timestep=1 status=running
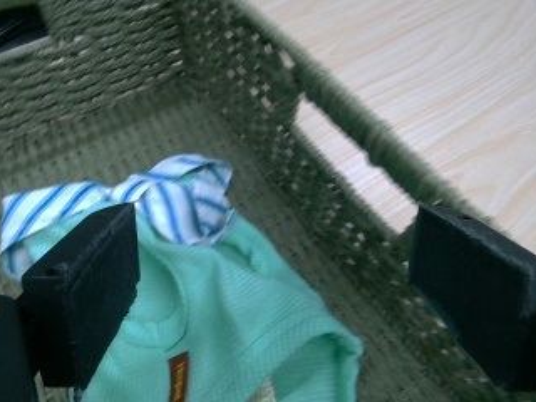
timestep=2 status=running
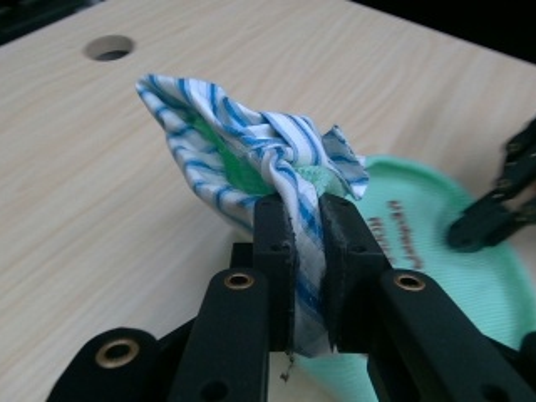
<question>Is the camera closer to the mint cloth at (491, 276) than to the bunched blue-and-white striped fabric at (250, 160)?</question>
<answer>no</answer>
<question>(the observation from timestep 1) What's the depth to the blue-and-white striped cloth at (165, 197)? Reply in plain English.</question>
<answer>Its depth is about 0.213 metres.</answer>
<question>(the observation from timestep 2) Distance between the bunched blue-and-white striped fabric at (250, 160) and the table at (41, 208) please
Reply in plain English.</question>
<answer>Close to 0.194 metres.</answer>
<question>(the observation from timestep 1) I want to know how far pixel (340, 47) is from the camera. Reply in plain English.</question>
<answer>Looks like 0.357 metres.</answer>
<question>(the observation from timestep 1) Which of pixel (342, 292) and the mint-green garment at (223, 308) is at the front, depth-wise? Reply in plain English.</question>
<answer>Pretty sure it's the mint-green garment at (223, 308).</answer>
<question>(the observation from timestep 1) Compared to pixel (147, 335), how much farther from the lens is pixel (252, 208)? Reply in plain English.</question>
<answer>Around 0.053 metres, I think.</answer>
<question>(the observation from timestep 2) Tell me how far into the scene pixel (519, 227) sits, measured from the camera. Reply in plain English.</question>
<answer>That's 0.205 metres.</answer>
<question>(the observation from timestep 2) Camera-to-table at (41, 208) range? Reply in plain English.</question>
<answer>It's roughly 0.243 metres from the lens.</answer>
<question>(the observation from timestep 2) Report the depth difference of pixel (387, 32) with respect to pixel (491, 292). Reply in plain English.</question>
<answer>Close to 0.183 metres.</answer>
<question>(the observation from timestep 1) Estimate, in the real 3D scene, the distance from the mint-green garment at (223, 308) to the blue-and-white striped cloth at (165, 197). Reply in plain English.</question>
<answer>0.075 metres or so.</answer>
